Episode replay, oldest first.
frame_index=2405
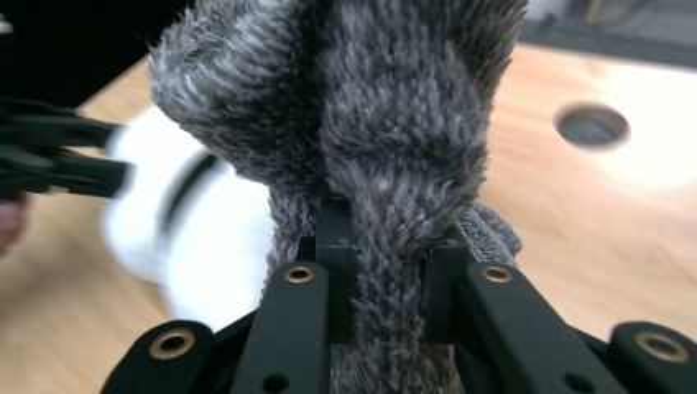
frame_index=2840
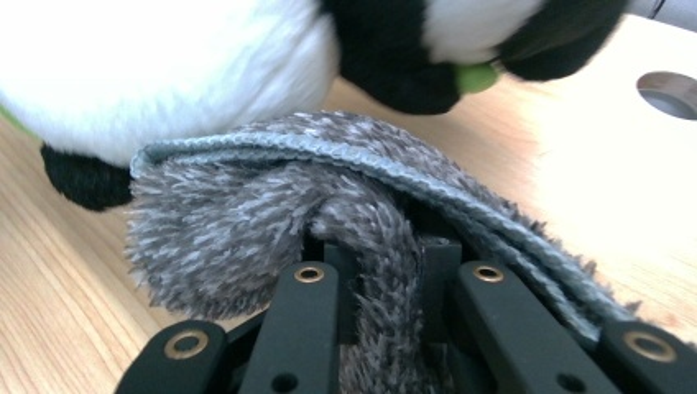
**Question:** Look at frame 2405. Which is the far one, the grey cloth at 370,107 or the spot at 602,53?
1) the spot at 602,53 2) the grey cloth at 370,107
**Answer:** 1

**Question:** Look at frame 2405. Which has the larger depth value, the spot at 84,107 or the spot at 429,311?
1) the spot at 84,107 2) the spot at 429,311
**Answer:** 1

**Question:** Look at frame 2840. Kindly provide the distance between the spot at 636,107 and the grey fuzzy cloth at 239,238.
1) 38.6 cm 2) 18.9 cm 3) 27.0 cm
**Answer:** 3

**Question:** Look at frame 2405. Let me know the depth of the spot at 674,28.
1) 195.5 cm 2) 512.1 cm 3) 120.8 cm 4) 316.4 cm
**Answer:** 3

